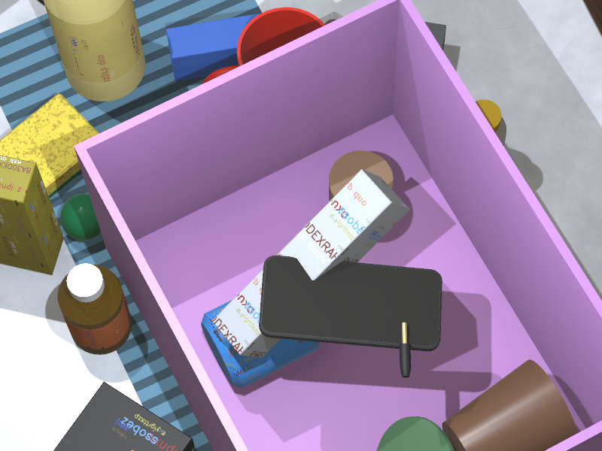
the plug seen at (405,353) distance from lens = 4.8 feet
the cup seen at (513,415) → the box seen at (318,252) length = 0.7 feet
the bottle seen at (95,309) camera depth = 5.1 feet
